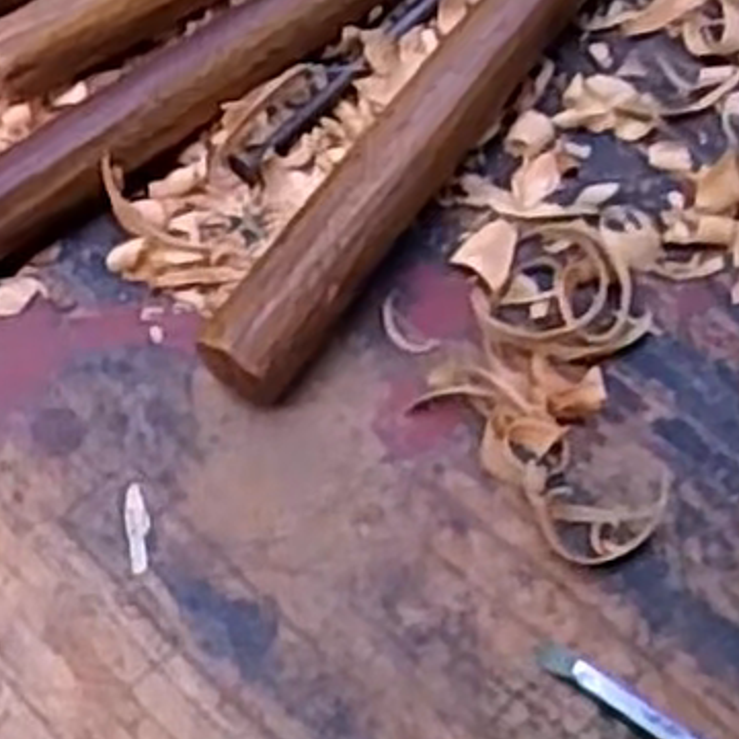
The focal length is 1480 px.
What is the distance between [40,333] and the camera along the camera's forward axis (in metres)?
0.280

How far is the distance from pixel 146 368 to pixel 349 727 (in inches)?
2.99

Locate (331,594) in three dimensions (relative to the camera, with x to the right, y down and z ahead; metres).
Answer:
(-0.007, 0.040, 0.263)

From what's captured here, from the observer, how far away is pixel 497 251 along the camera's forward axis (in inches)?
11.24

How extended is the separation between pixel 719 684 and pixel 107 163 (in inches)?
5.70

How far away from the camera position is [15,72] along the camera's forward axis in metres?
0.284

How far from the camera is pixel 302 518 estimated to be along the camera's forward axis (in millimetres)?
268

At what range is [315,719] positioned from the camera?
255 millimetres

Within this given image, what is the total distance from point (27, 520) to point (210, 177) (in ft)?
0.248

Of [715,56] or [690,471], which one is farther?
[715,56]

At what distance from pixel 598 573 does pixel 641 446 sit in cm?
2.6

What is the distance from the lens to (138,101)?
27.8cm

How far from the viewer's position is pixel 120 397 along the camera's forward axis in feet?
0.905

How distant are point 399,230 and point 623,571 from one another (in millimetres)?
73

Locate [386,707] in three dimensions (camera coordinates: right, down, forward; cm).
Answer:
(0.3, 5.8, 25.6)

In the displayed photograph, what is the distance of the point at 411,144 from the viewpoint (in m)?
0.276

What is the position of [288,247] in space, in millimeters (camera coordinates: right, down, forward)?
(-15, -22, 267)

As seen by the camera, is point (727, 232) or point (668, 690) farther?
point (727, 232)

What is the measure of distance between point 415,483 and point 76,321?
0.072 meters

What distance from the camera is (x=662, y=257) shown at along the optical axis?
28.8 centimetres
